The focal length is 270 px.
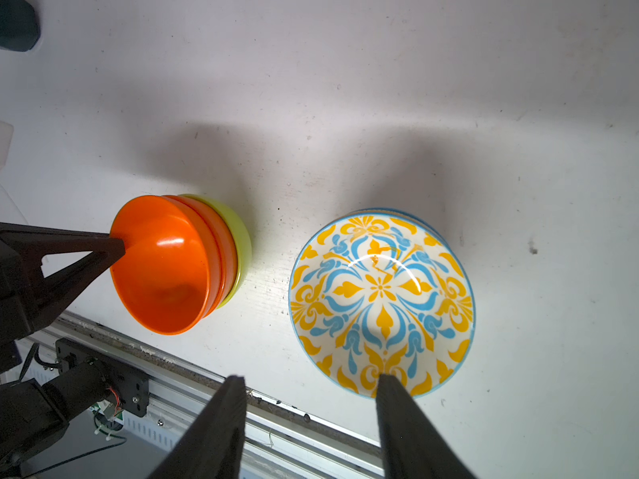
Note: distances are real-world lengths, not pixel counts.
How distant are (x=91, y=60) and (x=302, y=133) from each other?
0.299 metres

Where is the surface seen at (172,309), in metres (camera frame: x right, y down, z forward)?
(-0.141, 0.063, 0.253)

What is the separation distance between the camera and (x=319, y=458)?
1.073ft

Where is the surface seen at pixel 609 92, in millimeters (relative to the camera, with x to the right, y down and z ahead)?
(206, -98, 198)

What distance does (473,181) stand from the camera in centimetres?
23.2

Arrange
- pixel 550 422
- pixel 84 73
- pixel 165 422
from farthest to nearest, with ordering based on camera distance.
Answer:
pixel 165 422
pixel 84 73
pixel 550 422

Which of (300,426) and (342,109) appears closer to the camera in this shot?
(342,109)

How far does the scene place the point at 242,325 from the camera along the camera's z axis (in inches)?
12.99

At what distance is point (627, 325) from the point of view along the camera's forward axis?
0.725 feet

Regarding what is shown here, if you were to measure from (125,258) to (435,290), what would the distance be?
0.873 ft

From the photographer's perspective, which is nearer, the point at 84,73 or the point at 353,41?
the point at 353,41

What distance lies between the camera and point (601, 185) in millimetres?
209

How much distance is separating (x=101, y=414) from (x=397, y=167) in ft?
1.920

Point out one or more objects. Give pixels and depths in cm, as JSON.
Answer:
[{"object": "top floral bowl", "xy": [382, 290], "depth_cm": 22.2}]

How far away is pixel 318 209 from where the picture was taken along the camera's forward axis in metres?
0.275

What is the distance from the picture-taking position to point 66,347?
0.425 meters

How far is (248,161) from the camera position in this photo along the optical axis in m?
0.287

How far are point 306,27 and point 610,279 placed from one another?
0.321 m
